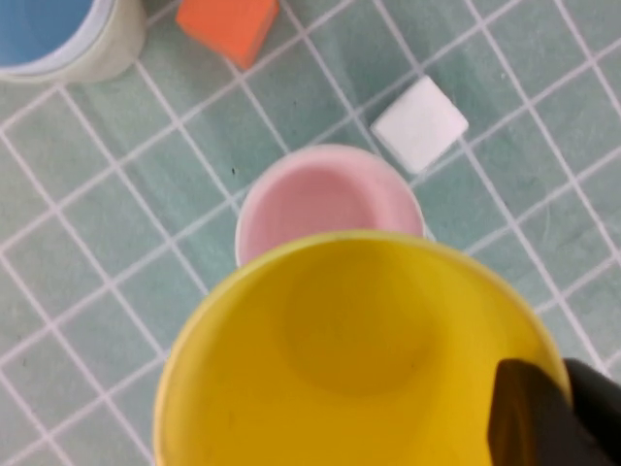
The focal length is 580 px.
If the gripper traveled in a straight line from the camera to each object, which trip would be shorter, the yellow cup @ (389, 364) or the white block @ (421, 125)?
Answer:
The yellow cup.
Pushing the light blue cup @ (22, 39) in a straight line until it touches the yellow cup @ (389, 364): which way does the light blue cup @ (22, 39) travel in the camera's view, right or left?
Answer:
Right.
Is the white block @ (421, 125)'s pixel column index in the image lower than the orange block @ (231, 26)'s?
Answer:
No.
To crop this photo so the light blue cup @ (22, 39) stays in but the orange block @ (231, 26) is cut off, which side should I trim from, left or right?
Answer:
Right.
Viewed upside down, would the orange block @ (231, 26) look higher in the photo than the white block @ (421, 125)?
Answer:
No.
